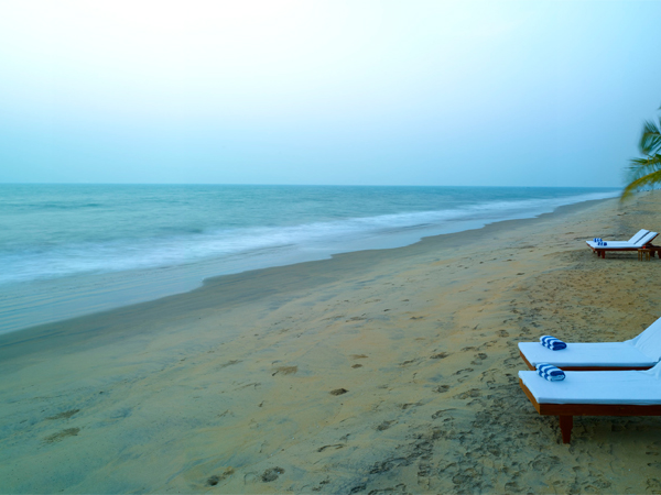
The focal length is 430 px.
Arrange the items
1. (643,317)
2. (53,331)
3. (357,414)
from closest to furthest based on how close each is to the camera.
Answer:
(357,414), (643,317), (53,331)

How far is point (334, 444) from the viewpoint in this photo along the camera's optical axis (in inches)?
147

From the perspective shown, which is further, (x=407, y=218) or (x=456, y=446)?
(x=407, y=218)

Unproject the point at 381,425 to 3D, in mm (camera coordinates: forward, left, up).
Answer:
(3913, -474, -1613)

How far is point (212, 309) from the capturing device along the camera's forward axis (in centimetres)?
875

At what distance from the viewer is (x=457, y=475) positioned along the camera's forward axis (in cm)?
311

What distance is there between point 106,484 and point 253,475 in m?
1.27

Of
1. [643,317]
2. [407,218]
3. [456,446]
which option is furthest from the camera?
[407,218]

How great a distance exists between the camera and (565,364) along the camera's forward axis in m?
3.94

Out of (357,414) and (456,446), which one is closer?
(456,446)

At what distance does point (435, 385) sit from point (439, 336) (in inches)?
61.2

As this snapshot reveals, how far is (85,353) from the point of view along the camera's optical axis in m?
6.91

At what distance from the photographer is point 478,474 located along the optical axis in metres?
3.10

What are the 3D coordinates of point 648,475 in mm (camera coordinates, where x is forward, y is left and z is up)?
(2894, -2264, -1630)

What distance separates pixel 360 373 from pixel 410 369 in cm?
59

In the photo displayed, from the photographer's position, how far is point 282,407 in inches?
181

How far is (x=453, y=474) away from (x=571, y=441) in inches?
42.9

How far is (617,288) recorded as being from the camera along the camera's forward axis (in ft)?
24.4

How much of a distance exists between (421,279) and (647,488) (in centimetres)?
694

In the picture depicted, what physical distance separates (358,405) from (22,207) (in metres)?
47.8

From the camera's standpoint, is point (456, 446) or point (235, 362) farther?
point (235, 362)

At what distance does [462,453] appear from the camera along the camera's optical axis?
3.35m

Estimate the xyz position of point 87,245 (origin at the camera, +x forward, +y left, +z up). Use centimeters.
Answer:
(2019, 1055, 7)
